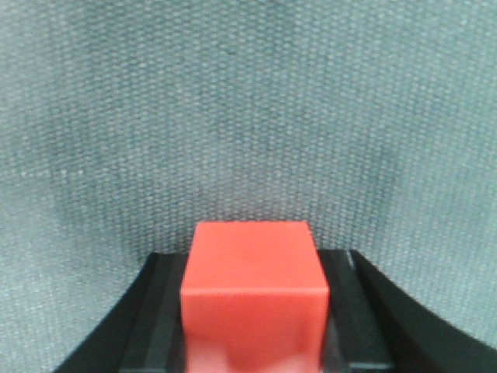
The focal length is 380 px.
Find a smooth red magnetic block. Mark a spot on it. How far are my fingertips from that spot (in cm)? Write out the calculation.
Where the fingertips would meet: at (248, 269), depth ≈ 12.0 cm
Smooth red magnetic block: at (256, 291), depth ≈ 8.4 cm
Forward = object depth - fingertip depth = 8.4 - 12.0 = -3.6 cm
Right of the fingertips ≈ 0.2 cm
Down from the fingertips ≈ -0.4 cm
Total distance = √(forward² + right² + down²) = √((-3.6)² + 0.2² + (-0.4)²) = 3.6 cm
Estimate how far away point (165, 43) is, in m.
0.10
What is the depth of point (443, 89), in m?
0.10
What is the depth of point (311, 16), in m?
0.10
